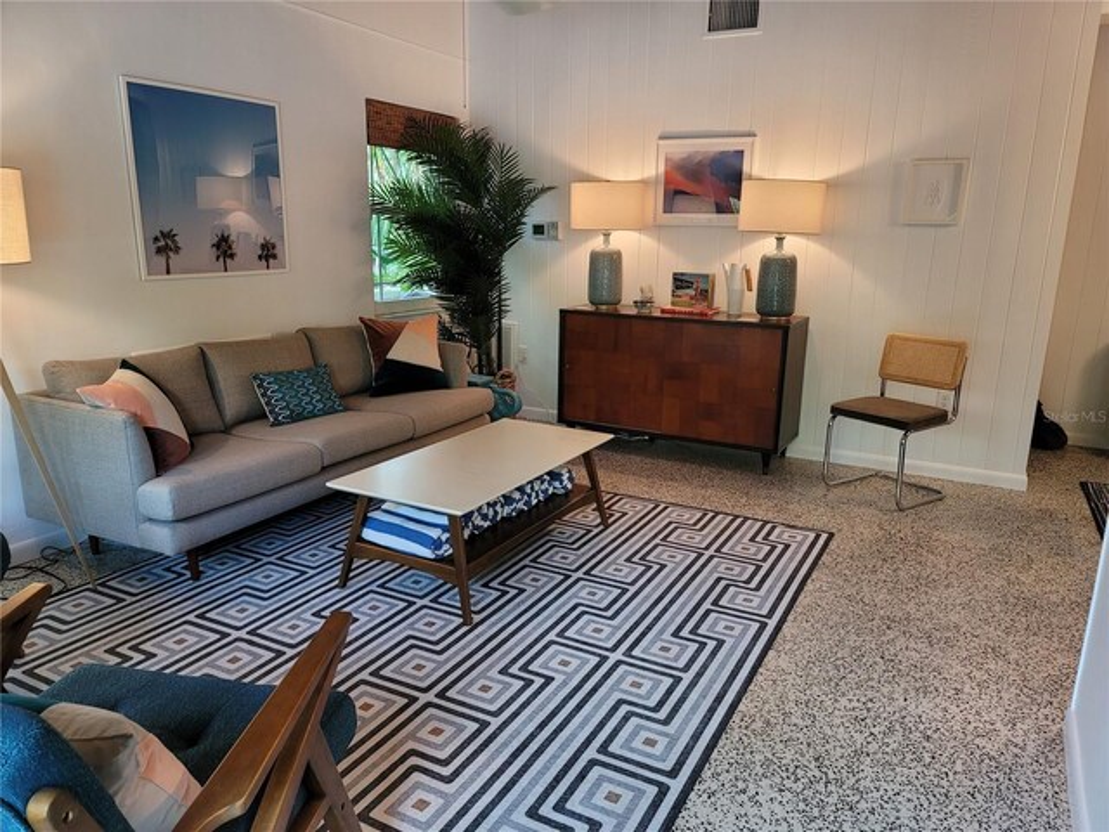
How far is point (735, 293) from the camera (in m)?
4.520
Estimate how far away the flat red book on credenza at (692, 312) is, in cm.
456.2
